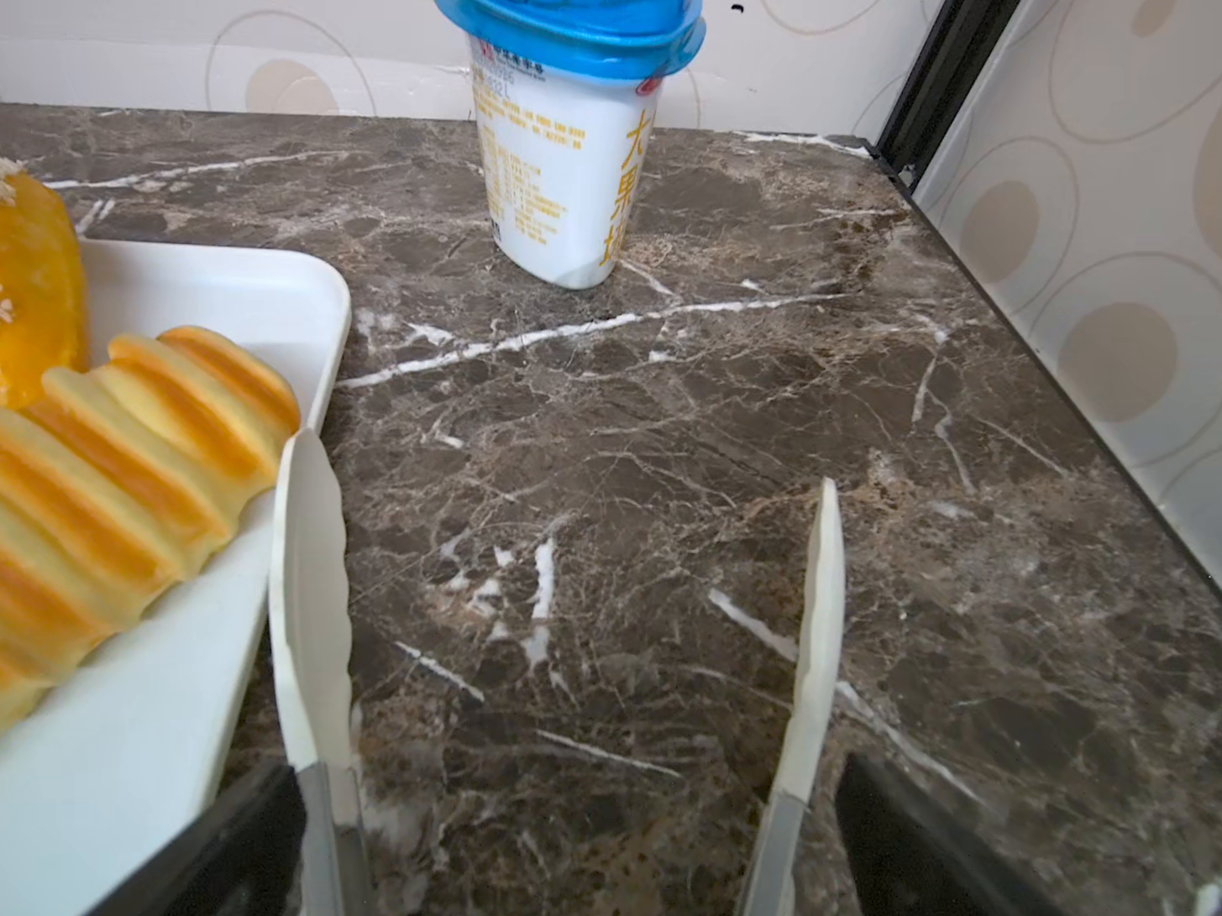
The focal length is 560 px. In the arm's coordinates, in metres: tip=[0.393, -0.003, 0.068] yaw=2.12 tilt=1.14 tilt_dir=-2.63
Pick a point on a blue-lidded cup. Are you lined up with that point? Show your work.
Blue-lidded cup: at (569, 123)
Where the gripper would land, going straight down: (550, 838)
Error right in the picture ≈ 0.001 m
Error up in the picture ≈ 0.193 m
Picture right, in the arm's axes = (cos(yaw), sin(yaw)) = (cos(2.12), sin(2.12)) = (-0.522, 0.853)
Picture up, in the arm's axes = (-sin(yaw), cos(yaw)) = (-0.853, -0.522)
Move = error right * picture right + error up * picture up = 0.001 * (-0.522, 0.853) + 0.193 * (-0.853, -0.522) = (-0.165, -0.100) m
Goal = tip + move = (0.393, -0.003) + (-0.165, -0.100) = (0.228, -0.103) m
Length of the move = sqrt((-0.165)^2 + (-0.100)^2) = 0.193 m
Lined up (within 0.02 m)? 0.193 >= 0.02, so no
